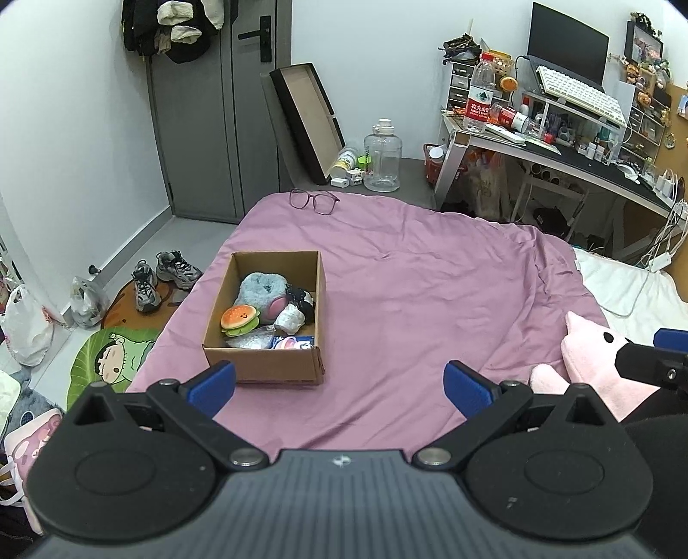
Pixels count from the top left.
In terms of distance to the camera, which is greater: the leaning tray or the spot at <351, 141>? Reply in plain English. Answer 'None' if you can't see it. The farther one is the spot at <351, 141>.
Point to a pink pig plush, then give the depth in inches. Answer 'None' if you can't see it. <594, 361>, 15.7 in
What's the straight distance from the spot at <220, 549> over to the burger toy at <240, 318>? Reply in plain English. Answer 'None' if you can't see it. Around 17.1 in, point to point.
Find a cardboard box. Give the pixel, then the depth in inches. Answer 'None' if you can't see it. <262, 370>, 16.5 in
